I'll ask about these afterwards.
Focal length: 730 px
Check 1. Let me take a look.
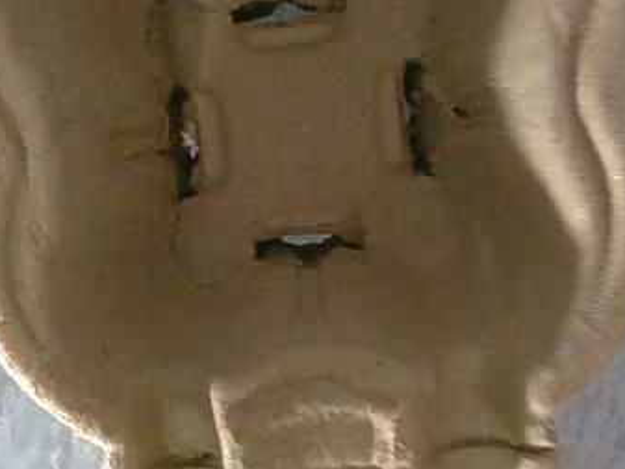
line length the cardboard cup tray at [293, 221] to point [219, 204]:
1.6 centimetres.
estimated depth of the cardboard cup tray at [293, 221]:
15.3 centimetres.
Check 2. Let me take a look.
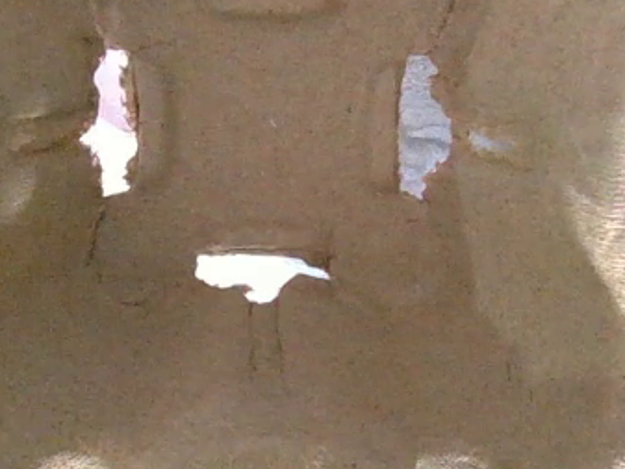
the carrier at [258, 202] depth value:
10.7 centimetres.
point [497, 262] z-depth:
9.8 centimetres.
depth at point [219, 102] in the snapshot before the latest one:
14.8 centimetres.
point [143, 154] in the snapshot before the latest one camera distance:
13.2 centimetres.
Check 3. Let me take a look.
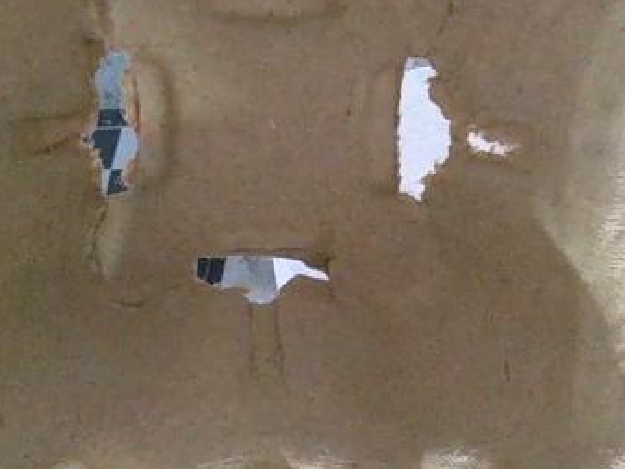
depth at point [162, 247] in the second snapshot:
10.8 centimetres.
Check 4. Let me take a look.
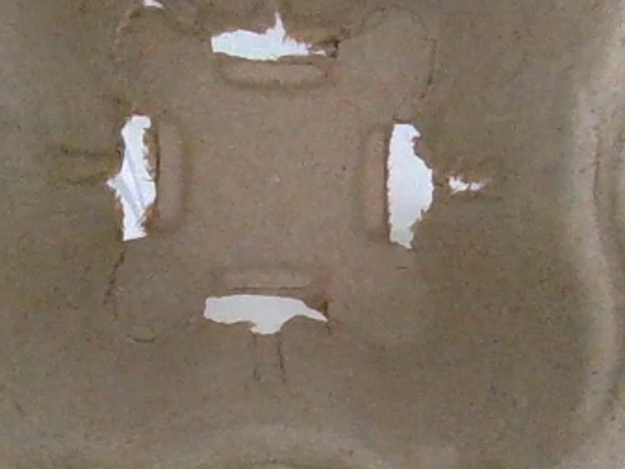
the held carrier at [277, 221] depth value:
10.7 centimetres.
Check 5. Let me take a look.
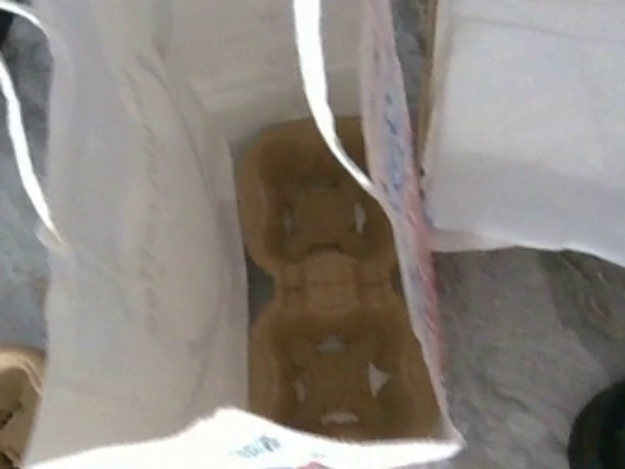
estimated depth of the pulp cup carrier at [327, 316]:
43.3 centimetres.
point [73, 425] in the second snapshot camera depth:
9.0 centimetres.
